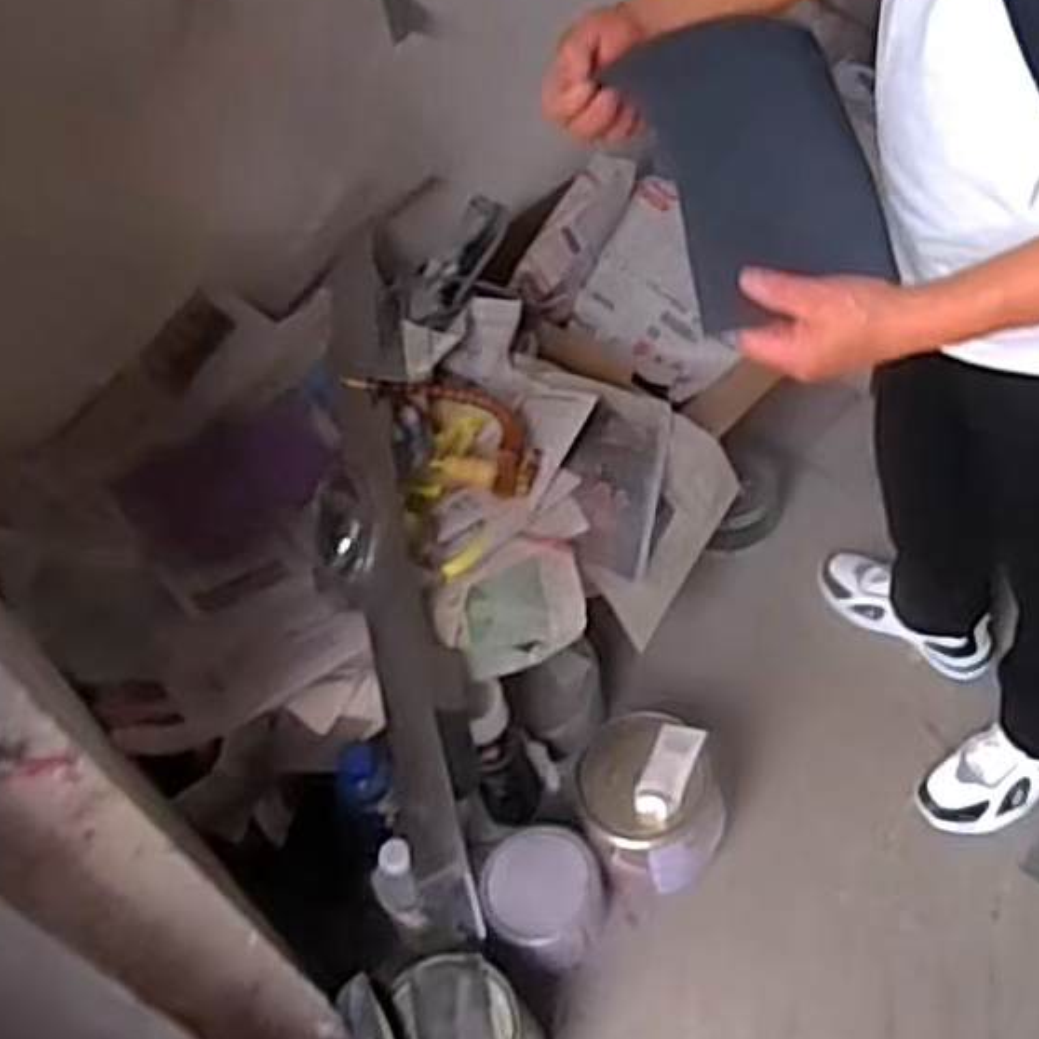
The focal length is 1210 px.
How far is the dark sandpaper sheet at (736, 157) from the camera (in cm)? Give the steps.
Edge pixels: (646, 43), (752, 326)
Real size: about 23.3 cm
Size in the image = sqrt((752 - 646)^2 + (326 - 43)^2) = 302 px
Depth = focal length * real size / size in the image = 1210 * 23.3 / 302 = 93.4 cm
